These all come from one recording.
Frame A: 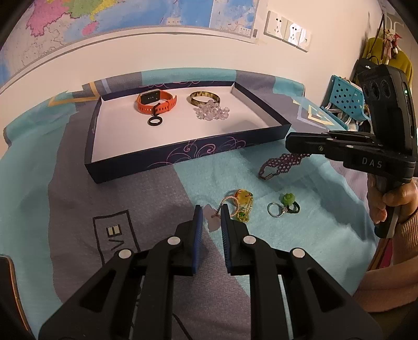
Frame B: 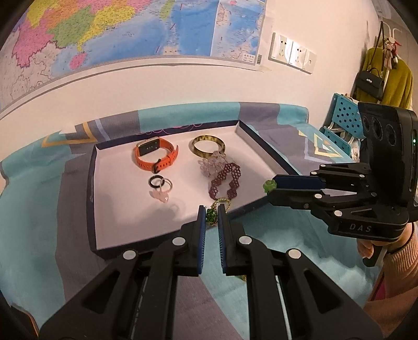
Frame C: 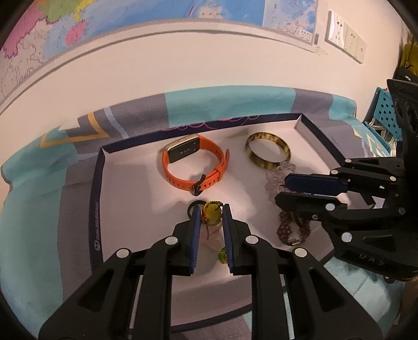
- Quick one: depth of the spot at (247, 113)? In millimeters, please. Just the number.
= 266
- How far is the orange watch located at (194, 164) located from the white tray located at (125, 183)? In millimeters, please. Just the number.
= 82
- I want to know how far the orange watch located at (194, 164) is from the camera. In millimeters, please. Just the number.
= 180
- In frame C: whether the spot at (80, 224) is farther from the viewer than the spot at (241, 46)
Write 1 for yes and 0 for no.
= 0
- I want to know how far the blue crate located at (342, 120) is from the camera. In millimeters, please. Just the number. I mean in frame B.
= 622
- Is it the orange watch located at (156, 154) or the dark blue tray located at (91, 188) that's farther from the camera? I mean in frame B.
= orange watch
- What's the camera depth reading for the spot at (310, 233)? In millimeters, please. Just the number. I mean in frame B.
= 187
